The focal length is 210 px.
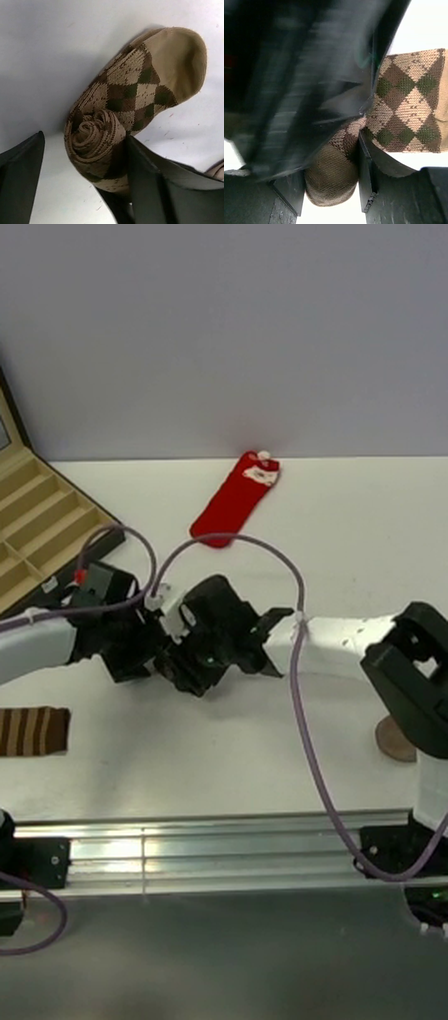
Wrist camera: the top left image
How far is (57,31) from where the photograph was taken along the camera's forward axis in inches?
4.53

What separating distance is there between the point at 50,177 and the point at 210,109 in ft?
0.714

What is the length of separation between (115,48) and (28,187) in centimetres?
10.4

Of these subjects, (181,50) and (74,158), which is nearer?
(74,158)

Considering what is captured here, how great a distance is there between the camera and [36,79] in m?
0.123

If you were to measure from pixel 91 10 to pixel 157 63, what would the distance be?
0.212 feet

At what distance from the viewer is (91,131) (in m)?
0.135

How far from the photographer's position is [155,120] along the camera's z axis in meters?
0.221

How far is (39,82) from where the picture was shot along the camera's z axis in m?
0.125

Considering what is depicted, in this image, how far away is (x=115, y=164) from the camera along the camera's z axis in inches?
5.49

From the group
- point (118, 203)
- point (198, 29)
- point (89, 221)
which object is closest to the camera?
point (118, 203)

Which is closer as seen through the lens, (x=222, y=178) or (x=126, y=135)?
(x=126, y=135)

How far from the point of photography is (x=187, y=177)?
0.078 meters

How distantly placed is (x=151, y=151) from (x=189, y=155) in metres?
0.245

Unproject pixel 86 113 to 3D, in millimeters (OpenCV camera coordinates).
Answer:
(-19, 1, 148)

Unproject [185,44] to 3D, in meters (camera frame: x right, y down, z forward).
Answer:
(0.055, -0.051, 0.162)

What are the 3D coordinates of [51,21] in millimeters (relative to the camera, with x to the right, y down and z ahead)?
(-33, -49, 111)

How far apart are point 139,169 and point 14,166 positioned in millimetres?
61

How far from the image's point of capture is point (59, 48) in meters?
0.121

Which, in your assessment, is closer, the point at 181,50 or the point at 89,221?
the point at 181,50

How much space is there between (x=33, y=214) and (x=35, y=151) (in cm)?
10.4

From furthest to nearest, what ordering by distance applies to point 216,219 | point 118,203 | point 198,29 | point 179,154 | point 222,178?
point 222,178 → point 179,154 → point 198,29 → point 118,203 → point 216,219

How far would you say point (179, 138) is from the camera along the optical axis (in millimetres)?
277
